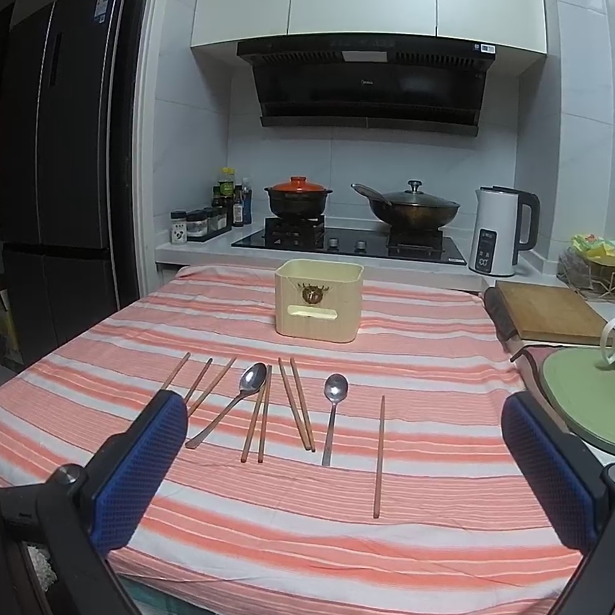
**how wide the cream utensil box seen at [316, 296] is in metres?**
Around 0.164 m across.

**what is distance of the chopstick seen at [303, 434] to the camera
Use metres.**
Around 0.467 m.

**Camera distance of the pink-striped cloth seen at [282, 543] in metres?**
Roughly 0.294 m.

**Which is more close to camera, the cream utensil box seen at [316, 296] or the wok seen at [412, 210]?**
The cream utensil box is closer.

